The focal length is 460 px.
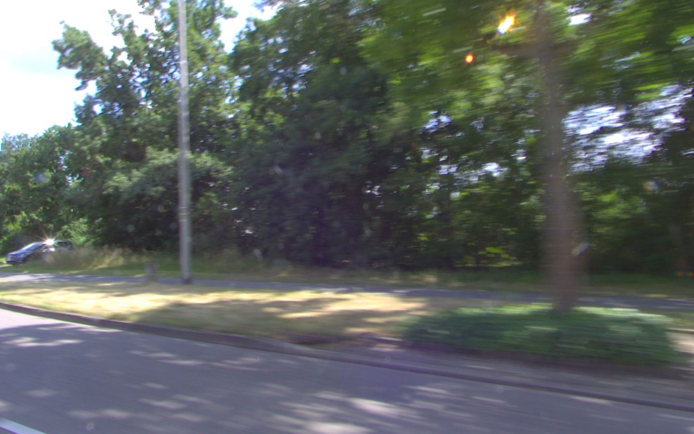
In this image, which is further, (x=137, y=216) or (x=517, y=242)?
(x=137, y=216)

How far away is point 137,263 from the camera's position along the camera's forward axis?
22767mm

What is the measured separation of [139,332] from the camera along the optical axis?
829cm

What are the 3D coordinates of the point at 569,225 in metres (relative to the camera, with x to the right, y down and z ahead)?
(3.12, 0.12, 6.66)

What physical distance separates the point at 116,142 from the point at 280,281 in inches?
643

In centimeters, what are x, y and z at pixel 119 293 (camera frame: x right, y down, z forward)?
(-613, 198, 1209)

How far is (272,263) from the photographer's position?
20726 mm

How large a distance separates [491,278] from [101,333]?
35.7 feet

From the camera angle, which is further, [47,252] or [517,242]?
[47,252]

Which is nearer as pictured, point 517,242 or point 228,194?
point 517,242

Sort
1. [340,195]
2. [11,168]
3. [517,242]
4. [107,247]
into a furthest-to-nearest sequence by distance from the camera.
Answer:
[11,168]
[107,247]
[340,195]
[517,242]

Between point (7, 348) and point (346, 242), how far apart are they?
12144 millimetres

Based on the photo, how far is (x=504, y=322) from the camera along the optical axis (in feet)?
20.8

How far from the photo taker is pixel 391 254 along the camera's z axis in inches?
701

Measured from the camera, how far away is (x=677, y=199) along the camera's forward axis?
38.8 feet

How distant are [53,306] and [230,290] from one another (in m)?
4.30

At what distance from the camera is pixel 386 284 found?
13.9 meters

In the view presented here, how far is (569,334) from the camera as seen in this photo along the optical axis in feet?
19.2

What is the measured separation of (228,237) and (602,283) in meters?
18.9

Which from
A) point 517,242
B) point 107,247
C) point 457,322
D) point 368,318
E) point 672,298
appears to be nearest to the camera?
point 457,322

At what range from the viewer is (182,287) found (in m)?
13.8

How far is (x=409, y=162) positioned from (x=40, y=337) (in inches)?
613

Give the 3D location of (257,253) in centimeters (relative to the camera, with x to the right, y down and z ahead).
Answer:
(-457, 178, 2326)
